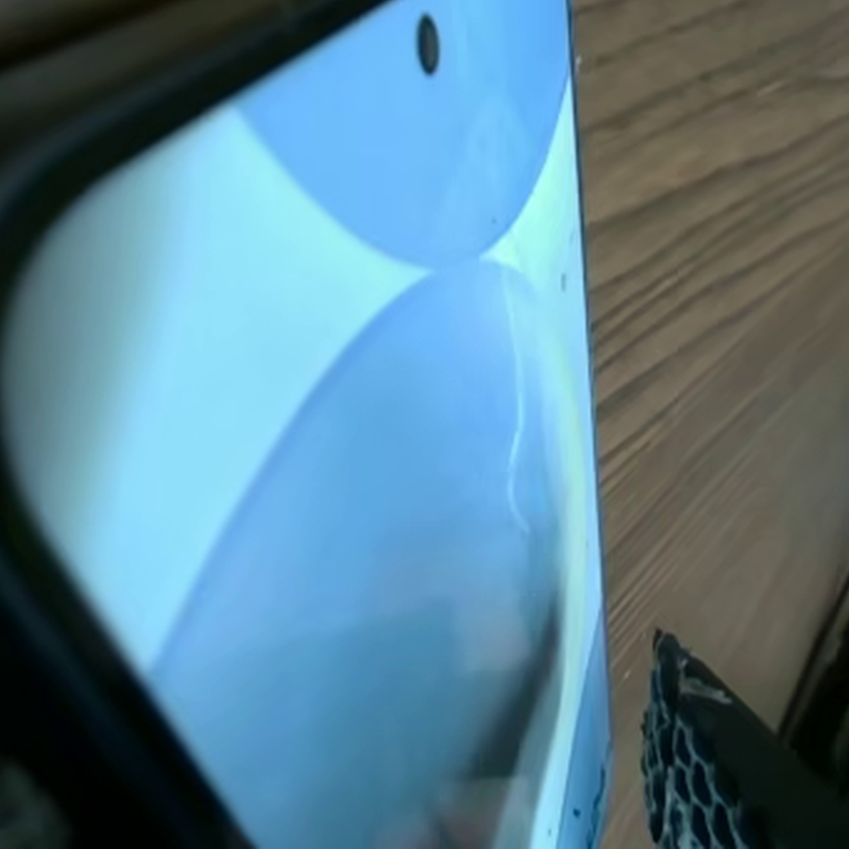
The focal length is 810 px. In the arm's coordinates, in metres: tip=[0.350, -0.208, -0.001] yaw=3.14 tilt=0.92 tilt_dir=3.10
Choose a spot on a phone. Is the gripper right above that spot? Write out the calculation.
Phone: pixel (234, 341)
Where the gripper would land: (432, 640)
Error right in the picture ≈ -0.020 m
Error up in the picture ≈ 0.048 m
Picture right, in the arm's axes = (cos(yaw), sin(yaw)) = (cos(3.14), sin(3.14)) = (-1.000, 0.002)
Picture up, in the arm's axes = (-sin(yaw), cos(yaw)) = (-0.002, -1.000)
Move = error right × picture right + error up × picture up = -0.020 × (-1.000, 0.002) + 0.048 × (-0.002, -1.000) = (0.020, -0.048) m
Goal = tip + move = (0.350, -0.208) + (0.020, -0.048) = (0.370, -0.256) m
Length of the move = √(0.020² + (-0.048)²) = 0.052 m
Lined up (within 0.02 m)? 0.052 ≥ 0.02, so no
